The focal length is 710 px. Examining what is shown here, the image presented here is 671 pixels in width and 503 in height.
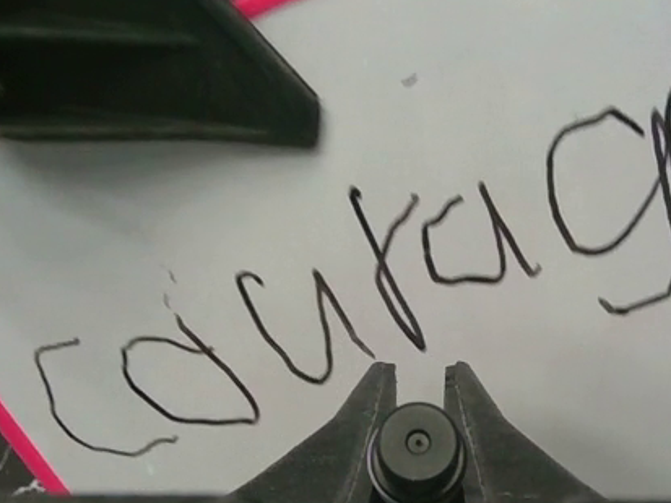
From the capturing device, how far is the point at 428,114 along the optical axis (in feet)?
0.581

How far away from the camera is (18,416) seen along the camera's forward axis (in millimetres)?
225

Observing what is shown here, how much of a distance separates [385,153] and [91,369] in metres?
0.109

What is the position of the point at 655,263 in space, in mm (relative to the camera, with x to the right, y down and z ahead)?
(87, 3, 182)

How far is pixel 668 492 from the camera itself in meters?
0.206

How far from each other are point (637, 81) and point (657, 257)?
0.155 ft

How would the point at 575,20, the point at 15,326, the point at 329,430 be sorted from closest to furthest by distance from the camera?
the point at 329,430, the point at 575,20, the point at 15,326

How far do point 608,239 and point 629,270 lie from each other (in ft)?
0.036

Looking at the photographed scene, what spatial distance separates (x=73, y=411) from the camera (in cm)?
22.2

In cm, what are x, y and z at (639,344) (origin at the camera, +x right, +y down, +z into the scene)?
(8.7, 2.6, 19.0)

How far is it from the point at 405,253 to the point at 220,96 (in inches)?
2.42

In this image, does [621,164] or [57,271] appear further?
[57,271]

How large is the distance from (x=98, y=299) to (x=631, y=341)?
15.1cm

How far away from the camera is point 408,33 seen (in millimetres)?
171

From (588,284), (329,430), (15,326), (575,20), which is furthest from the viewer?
(15,326)

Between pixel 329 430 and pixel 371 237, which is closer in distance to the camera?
pixel 329 430

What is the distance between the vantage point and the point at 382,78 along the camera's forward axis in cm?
17.6

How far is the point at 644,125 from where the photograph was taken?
0.559 feet

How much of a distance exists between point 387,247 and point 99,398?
0.327 feet

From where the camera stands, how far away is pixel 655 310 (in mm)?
186

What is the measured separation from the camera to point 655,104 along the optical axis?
168 mm

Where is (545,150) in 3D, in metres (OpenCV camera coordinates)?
(0.054, -0.026, 0.176)

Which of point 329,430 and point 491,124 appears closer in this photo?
point 329,430
